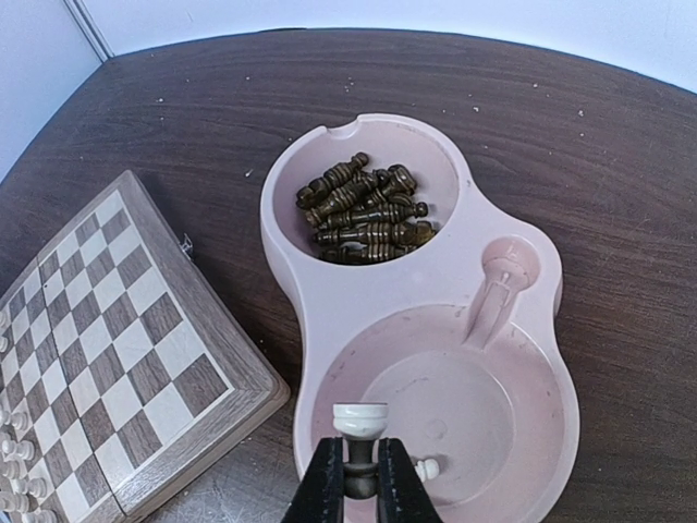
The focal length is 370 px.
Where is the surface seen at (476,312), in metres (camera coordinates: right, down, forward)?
(0.065, 0.028, 0.186)

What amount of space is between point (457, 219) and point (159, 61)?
1.976ft

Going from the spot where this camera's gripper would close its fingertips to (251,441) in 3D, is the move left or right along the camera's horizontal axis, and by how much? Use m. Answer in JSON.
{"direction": "left", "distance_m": 0.067}

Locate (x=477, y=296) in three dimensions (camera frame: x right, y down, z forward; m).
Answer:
(0.064, 0.020, 0.184)

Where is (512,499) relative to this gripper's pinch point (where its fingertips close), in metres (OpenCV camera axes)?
(0.076, 0.063, 0.051)

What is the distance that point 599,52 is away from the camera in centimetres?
35.9

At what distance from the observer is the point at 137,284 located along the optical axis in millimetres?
253

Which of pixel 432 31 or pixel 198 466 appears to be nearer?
pixel 198 466

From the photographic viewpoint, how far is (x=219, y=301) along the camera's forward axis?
0.799ft

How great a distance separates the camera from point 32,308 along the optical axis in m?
0.261

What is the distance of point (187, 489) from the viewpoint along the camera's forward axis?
0.195 metres

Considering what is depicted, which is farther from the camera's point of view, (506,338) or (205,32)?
(205,32)

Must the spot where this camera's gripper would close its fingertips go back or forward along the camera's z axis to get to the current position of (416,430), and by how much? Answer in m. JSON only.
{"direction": "forward", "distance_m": 0.099}

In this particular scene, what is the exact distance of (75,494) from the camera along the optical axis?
17.3 cm

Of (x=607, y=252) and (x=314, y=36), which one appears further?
(x=314, y=36)

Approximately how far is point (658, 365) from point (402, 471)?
226 mm

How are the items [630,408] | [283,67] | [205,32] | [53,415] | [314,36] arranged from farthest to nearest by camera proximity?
[205,32] > [314,36] > [283,67] > [53,415] > [630,408]

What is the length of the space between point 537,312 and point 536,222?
4.23 inches

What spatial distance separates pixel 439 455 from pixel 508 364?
0.063 meters

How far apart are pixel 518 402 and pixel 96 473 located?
0.276 m

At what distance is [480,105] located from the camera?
328mm

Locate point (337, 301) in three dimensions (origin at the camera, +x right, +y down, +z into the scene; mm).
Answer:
(-9, 22, 193)

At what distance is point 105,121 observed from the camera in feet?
1.484

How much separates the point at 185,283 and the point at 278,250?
84 mm

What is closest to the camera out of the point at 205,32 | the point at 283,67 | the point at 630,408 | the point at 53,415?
the point at 630,408

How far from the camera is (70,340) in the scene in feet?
0.776

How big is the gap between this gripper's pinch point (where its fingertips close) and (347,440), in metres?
0.009
